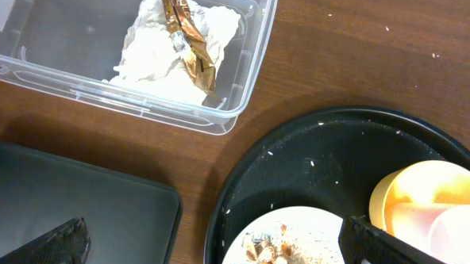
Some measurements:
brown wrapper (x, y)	<188, 40>
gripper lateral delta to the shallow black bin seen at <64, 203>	left: 182 millimetres
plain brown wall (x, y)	not in this picture
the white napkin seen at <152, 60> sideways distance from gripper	left: 77 millimetres
